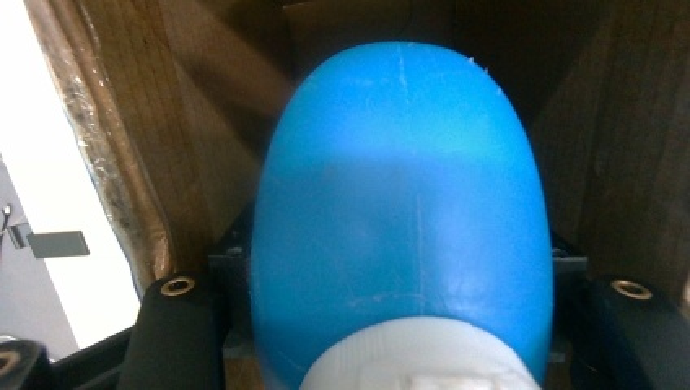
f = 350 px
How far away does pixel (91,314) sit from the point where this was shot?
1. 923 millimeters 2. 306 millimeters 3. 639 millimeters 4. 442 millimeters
2
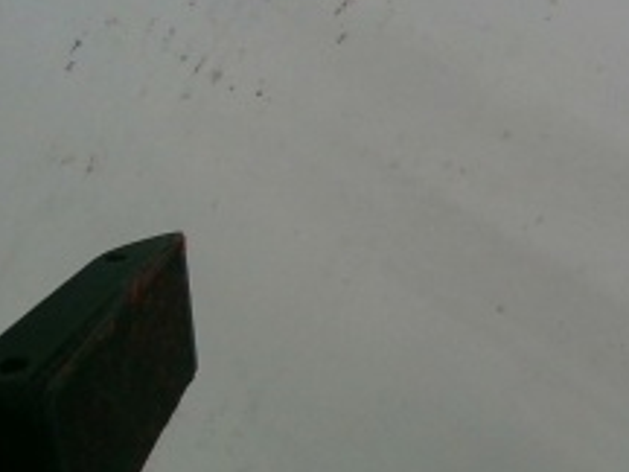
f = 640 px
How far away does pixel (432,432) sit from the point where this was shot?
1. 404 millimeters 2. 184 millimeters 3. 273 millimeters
3
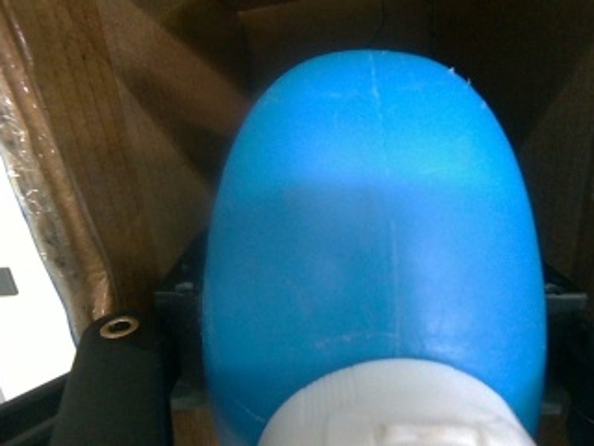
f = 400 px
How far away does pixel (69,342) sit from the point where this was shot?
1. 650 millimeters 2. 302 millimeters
2
